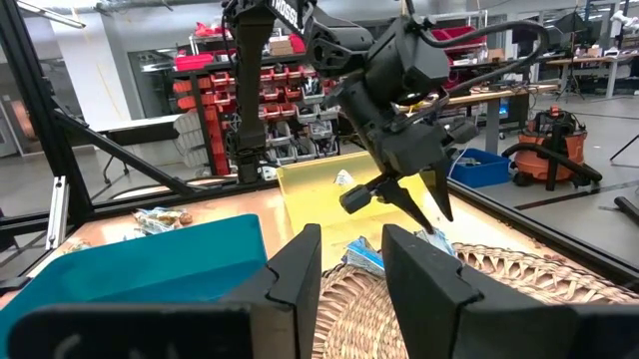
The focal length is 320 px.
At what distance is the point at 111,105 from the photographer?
4.281 meters

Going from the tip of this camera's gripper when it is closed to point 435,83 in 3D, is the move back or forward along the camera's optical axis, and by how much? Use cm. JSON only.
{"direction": "forward", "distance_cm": 21.4}

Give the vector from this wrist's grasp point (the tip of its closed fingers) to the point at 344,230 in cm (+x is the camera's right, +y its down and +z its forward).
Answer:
(2.7, 5.8, 40.3)

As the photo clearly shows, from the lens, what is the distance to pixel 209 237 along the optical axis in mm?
438

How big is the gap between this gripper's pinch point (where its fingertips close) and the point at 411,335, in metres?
0.037

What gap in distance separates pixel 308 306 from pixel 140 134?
3.942 metres

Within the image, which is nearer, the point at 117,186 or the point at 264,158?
the point at 264,158

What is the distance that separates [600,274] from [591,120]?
544.5cm

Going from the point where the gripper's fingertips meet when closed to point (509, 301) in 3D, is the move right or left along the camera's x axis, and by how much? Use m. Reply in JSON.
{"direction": "right", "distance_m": 0.024}

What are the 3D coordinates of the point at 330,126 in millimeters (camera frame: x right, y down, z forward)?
(76, -444, 2551)

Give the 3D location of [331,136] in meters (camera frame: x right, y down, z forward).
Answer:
(0.085, -0.371, 2.590)

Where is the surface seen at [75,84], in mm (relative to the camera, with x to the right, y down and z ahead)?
(-3181, -1271, 4134)

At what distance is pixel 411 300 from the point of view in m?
0.082

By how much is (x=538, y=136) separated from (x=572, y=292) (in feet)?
9.303

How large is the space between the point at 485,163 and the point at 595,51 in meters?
3.287

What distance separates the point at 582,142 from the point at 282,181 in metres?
2.920

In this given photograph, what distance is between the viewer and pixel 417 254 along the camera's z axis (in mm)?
81

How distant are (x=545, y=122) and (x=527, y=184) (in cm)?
53.9

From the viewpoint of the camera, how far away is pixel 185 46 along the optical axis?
4.291 metres

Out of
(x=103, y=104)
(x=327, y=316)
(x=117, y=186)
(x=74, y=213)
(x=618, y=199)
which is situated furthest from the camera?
(x=103, y=104)

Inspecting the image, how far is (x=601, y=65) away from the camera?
180.83 inches

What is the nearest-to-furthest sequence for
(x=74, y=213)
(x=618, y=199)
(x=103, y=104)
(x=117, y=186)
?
(x=74, y=213), (x=618, y=199), (x=117, y=186), (x=103, y=104)

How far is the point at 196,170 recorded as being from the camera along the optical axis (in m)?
3.010

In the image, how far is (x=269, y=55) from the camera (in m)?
2.303

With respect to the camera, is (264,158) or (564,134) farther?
(564,134)

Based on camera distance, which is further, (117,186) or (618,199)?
(117,186)

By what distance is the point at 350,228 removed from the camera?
20.37 inches
